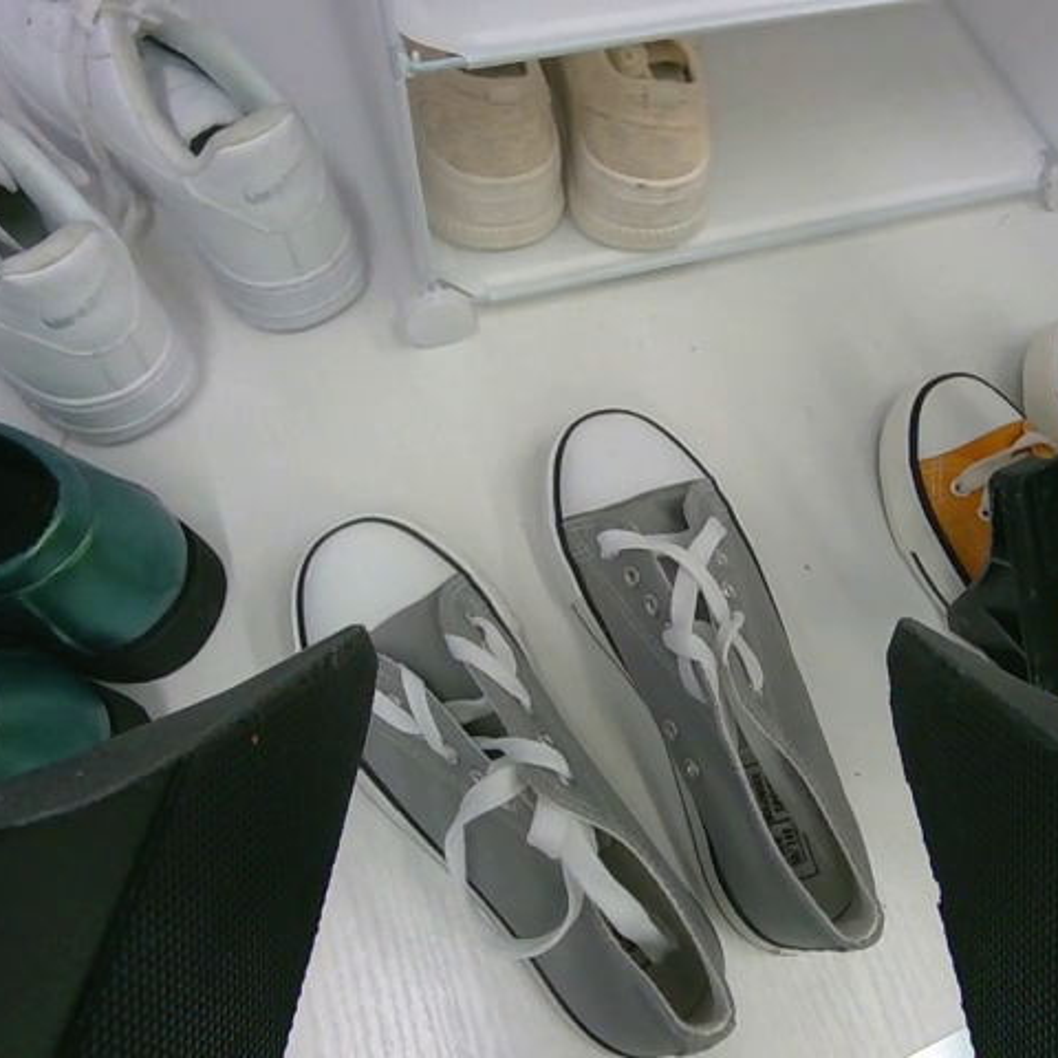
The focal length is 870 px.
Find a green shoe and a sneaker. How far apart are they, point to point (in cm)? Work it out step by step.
Green shoe: at (45, 552), depth: about 29.2 cm
Sneaker: at (139, 82), depth: about 39.1 cm
Gap in the image plane: about 21.4 cm
Depth gap = 39.1 - 29.2 = 9.9 cm
Distance = sqrt(gap in the image plane^2 + depth gap^2) = sqrt(21.4^2 + 9.9^2) = 23.6 cm
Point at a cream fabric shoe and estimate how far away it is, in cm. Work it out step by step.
Location: (638, 98)
Opposite edges: (573, 150), (709, 141)
Size in the image = sqrt((709 - 573)^2 + (150 - 141)^2) = 136 px
Actual size: about 7.1 cm
Depth = focal length * actual size / size in the image = 870 * 7.1 / 136 = 45.4 cm
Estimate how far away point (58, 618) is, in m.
0.31
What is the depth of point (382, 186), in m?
0.50
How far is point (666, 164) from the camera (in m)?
0.44
